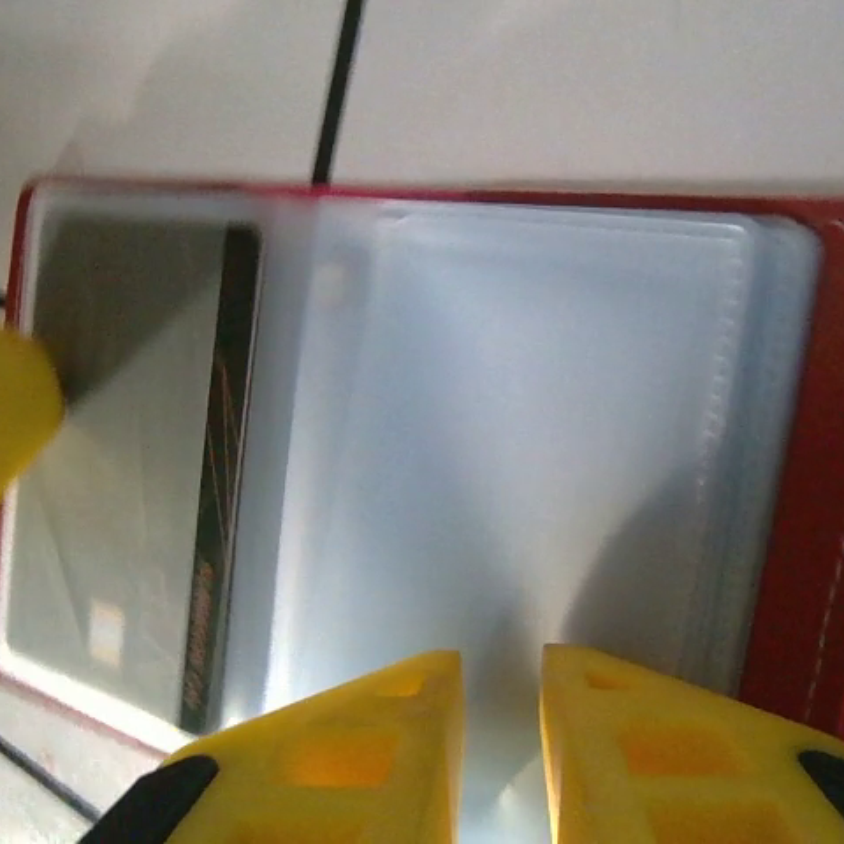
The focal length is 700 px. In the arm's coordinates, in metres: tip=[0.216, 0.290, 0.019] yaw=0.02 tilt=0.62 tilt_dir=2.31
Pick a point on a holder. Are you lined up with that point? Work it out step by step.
Holder: pixel (839, 352)
Where the gripper would land if it went straight down: (515, 673)
Gap right in the image ≈ 0.041 m
Gap up in the image ≈ 0.043 m
Image right, in the arm's axes = (cos(yaw), sin(yaw)) = (cos(0.02), sin(0.02)) = (1.000, 0.020)
Image up, in the arm's axes = (-sin(yaw), cos(yaw)) = (-0.020, 1.000)
Move = gap right × image right + gap up × image up = 0.041 × (1.000, 0.020) + 0.043 × (-0.020, 1.000) = (0.040, 0.044) m
New position = tip + move = (0.216, 0.290) + (0.040, 0.044) = (0.256, 0.334) m
Length of the move = √(0.040² + 0.044²) = 0.059 m
Lined up (within 0.02 m)? 0.059 ≥ 0.02, so no
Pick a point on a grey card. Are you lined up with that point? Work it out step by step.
Grey card: pixel (118, 352)
Where the gripper would land if it went straight down: (515, 673)
Gap right in the image ≈ -0.073 m
Gap up in the image ≈ 0.049 m
Image right, in the arm's axes = (cos(yaw), sin(yaw)) = (cos(0.02), sin(0.02)) = (1.000, 0.020)
Image up, in the arm's axes = (-sin(yaw), cos(yaw)) = (-0.020, 1.000)
Move = gap right × image right + gap up × image up = -0.073 × (1.000, 0.020) + 0.049 × (-0.020, 1.000) = (-0.074, 0.048) m
New position = tip + move = (0.216, 0.290) + (-0.074, 0.048) = (0.142, 0.338) m
Length of the move = √((-0.074)² + 0.048²) = 0.088 m
Lined up (within 0.02 m)? 0.088 ≥ 0.02, so no
